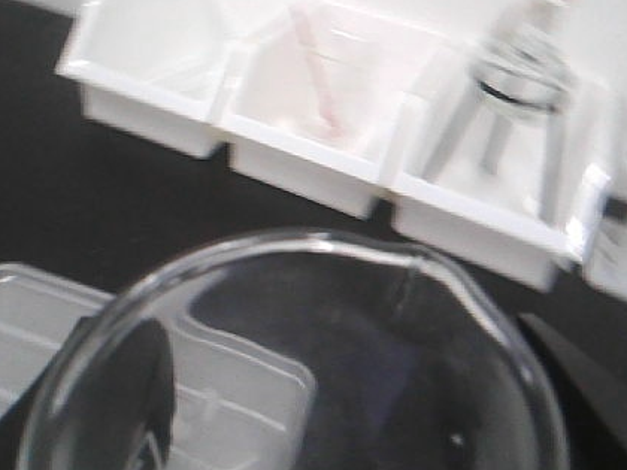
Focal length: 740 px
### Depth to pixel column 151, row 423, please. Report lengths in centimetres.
That's 10.8 cm.

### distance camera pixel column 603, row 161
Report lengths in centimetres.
58.6 cm or so.

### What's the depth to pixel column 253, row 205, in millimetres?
638 mm.

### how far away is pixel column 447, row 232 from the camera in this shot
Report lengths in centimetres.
The depth is 62.2 cm.

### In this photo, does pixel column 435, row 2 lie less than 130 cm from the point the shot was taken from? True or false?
True.

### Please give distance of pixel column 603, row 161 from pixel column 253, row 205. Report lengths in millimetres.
Approximately 288 mm.

